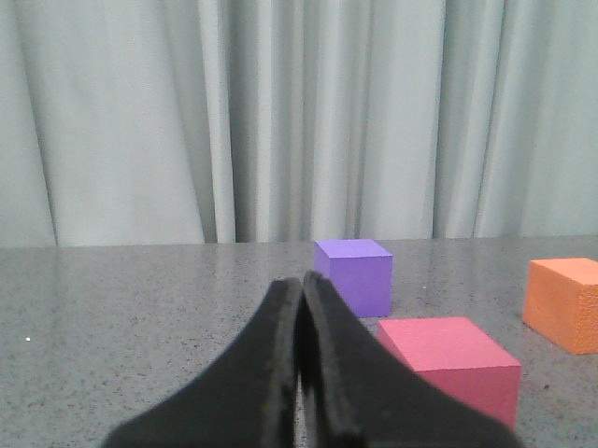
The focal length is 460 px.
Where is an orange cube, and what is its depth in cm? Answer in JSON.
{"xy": [565, 303], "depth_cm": 37.8}
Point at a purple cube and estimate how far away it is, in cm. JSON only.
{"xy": [355, 275], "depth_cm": 42.0}
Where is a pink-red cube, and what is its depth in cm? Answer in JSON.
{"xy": [453, 362], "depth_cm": 24.3}
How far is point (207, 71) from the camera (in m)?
0.624
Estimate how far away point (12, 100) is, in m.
0.590
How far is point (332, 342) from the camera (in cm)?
8.5
